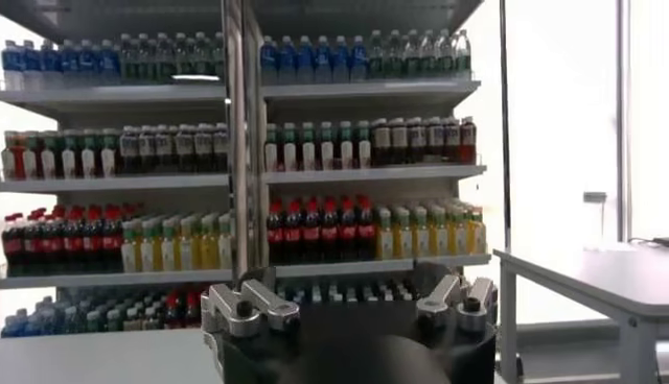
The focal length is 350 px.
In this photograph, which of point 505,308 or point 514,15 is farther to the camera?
point 514,15

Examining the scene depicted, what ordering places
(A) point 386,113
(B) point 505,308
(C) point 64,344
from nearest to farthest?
(C) point 64,344
(B) point 505,308
(A) point 386,113

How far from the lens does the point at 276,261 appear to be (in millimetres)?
1335

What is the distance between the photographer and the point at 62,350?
540mm

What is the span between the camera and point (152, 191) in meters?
1.601

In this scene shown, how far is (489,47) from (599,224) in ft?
3.552

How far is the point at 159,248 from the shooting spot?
1312 millimetres

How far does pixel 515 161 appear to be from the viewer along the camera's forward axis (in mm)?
1928

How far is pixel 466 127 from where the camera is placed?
137.2cm

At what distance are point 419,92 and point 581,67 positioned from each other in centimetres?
121.4

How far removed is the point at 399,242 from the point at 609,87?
164.6cm

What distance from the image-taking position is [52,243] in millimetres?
1275

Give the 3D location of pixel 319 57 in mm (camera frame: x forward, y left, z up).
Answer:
(1361, 76, 545)

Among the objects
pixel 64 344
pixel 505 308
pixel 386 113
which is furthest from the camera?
pixel 386 113

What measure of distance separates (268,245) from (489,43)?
150.0cm

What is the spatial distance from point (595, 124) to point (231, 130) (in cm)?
199.3

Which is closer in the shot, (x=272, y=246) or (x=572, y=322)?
(x=272, y=246)

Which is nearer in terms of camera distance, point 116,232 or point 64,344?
point 64,344

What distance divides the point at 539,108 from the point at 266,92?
5.016 ft

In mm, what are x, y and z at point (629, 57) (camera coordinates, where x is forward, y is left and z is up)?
(1933, -1636, 778)

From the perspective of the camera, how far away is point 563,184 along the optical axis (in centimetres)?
196.1

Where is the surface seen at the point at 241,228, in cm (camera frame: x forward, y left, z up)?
(119.3, 33.2, -10.9)

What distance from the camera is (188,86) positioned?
133.0 cm
